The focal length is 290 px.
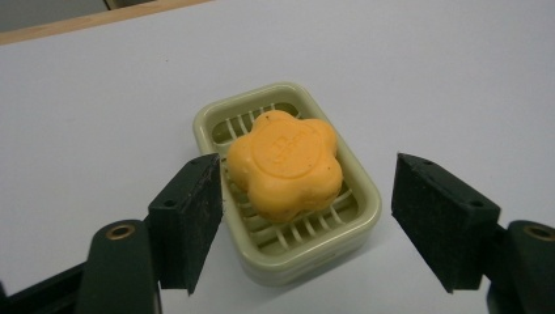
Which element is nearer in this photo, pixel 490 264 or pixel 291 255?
pixel 490 264

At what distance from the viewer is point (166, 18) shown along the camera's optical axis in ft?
1.011

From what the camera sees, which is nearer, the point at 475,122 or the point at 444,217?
the point at 444,217

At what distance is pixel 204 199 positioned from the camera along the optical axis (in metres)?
0.084

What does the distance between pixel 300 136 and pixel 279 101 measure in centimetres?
6.3

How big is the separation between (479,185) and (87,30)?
0.388 metres

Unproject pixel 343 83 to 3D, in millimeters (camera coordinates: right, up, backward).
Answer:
(58, 66, -252)

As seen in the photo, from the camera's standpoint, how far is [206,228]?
0.280 ft

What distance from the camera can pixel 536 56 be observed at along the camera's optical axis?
0.271 metres

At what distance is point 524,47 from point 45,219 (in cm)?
43.1

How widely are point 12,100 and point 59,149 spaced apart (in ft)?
0.268

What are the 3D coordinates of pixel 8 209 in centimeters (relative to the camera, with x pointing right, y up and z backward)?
(-17.7, -3.5, -18.6)

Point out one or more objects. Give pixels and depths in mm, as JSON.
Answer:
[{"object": "pale green slatted soap dish", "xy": [360, 216], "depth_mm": 152}, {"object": "orange flower-shaped soap", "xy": [286, 162], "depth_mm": 146}]

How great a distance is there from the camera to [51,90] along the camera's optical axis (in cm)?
24.8

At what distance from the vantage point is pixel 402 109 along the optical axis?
9.22 inches

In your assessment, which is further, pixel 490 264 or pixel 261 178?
pixel 261 178

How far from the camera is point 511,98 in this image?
0.240 m

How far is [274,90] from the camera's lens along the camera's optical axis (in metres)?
0.205
